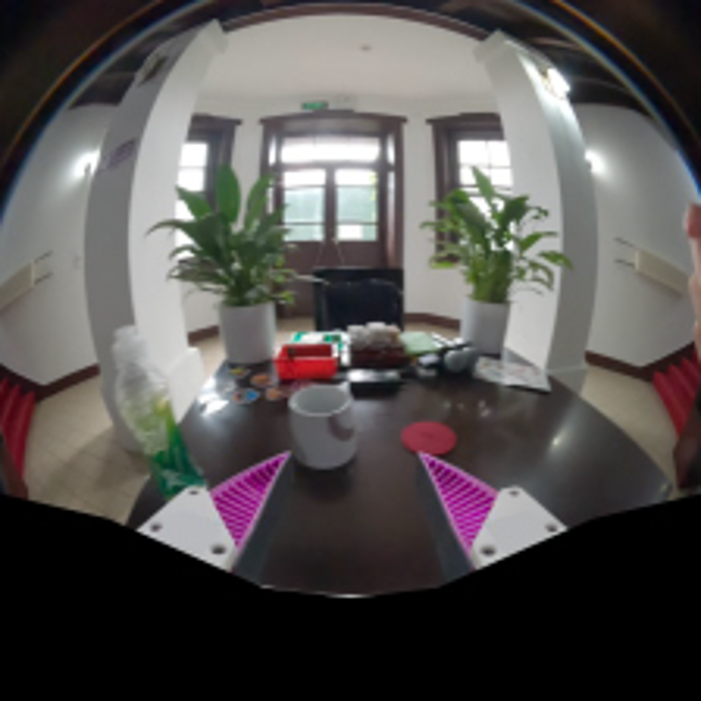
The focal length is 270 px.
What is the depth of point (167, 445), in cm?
23.1
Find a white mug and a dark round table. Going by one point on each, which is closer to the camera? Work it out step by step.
White mug: pixel (323, 427), depth ≈ 33.3 cm
Dark round table: pixel (345, 517), depth ≈ 27.6 cm
Depths: 27.6 < 33.3
Closer to the camera: dark round table
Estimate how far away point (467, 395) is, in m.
0.536
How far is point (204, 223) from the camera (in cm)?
44.5
